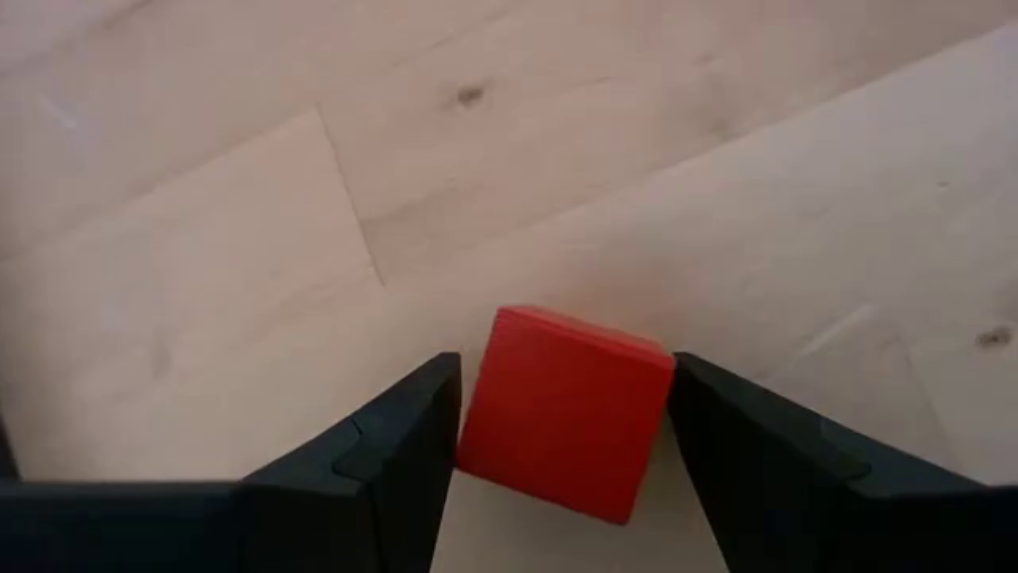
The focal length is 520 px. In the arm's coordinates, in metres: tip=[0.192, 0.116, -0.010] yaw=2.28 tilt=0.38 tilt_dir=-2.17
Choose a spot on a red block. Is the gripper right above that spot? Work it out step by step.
Red block: pixel (560, 411)
Going straight down, the gripper lands at: (560, 381)
Offset right in the image ≈ 0.001 m
Offset up in the image ≈ -0.001 m
Image right, in the arm's axes = (cos(yaw), sin(yaw)) = (cos(2.28), sin(2.28)) = (-0.651, 0.759)
Image up, in the arm's axes = (-sin(yaw), cos(yaw)) = (-0.759, -0.651)
Move = offset right * image right + offset up * image up = 0.001 * (-0.651, 0.759) + (-0.001) * (-0.759, -0.651) = (0.000, 0.001) m
Target = tip + move = (0.192, 0.116) + (0.000, 0.001) = (0.192, 0.117) m
Length of the move = sqrt(0.000^2 + 0.001^2) = 0.001 m
Lined up (within 0.02 m)? 0.001 < 0.02, so yes
